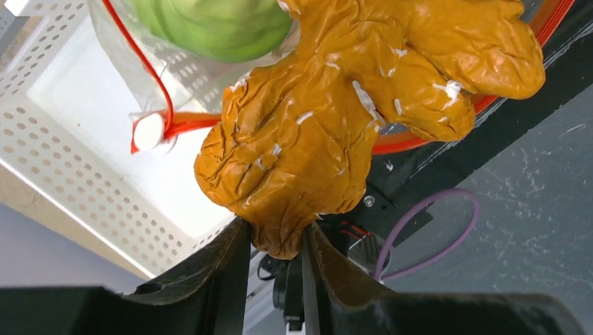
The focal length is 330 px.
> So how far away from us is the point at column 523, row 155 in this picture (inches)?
14.0 in
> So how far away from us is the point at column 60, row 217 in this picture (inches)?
18.3 in
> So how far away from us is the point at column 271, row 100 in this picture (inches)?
4.6 in
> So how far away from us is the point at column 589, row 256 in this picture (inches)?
16.5 in
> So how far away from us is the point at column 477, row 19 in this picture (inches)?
4.0 in
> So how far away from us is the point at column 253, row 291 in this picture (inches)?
20.0 in
